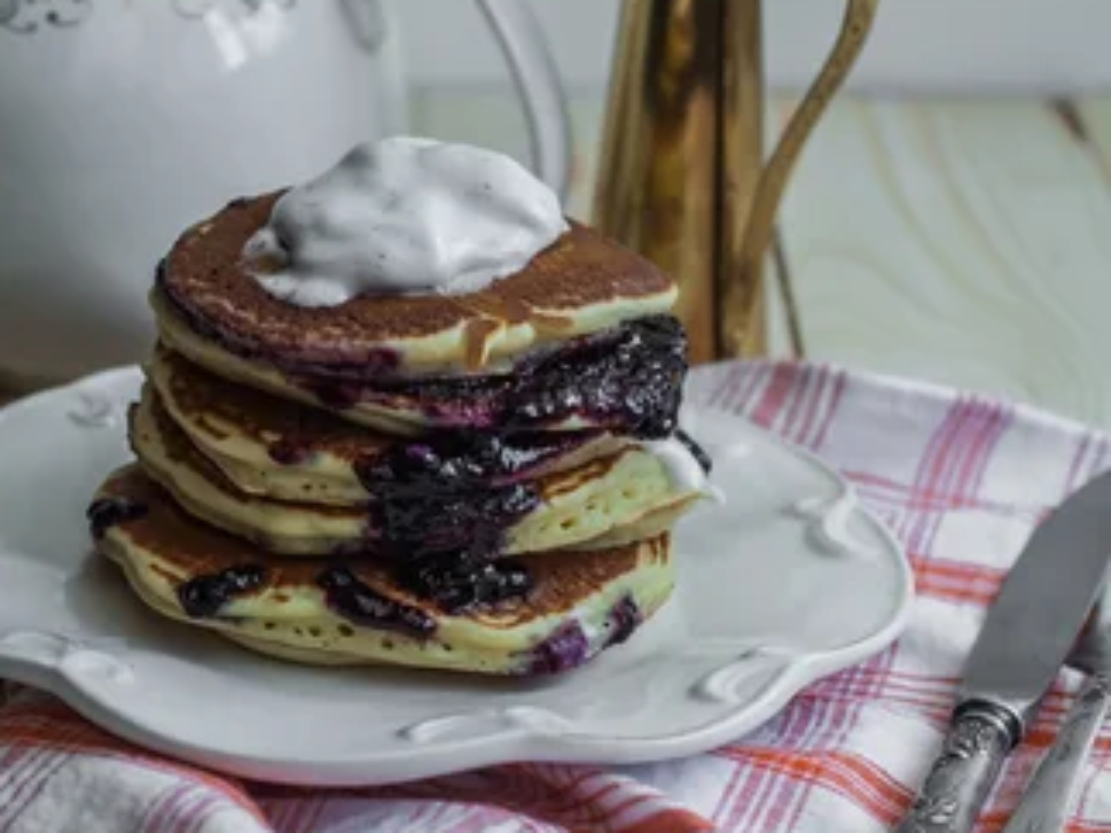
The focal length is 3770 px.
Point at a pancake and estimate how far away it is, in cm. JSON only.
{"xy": [373, 597], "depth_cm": 79.3}
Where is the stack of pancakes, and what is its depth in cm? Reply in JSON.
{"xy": [407, 462], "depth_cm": 78.2}
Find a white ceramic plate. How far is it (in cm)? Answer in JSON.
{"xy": [369, 721], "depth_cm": 78.4}
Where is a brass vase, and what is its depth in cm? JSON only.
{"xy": [713, 36], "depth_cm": 99.4}
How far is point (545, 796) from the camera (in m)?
0.79
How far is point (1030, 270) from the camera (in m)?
1.15
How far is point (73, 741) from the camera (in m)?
0.78
